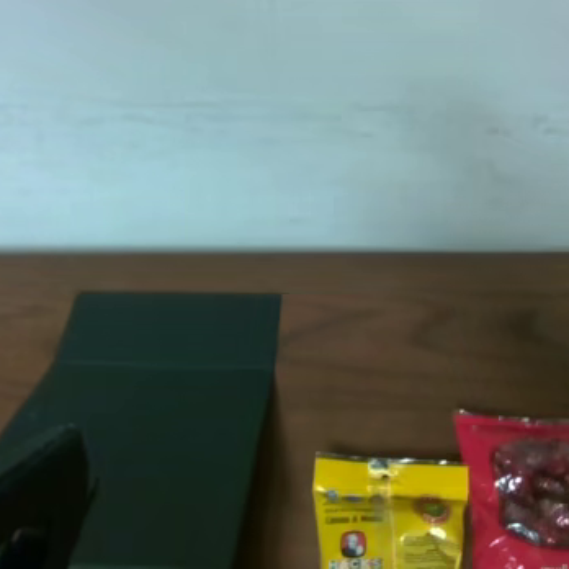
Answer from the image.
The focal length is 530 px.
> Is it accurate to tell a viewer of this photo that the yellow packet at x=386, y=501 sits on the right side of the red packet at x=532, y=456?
No.
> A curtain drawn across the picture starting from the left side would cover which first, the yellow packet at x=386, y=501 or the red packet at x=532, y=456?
The yellow packet.
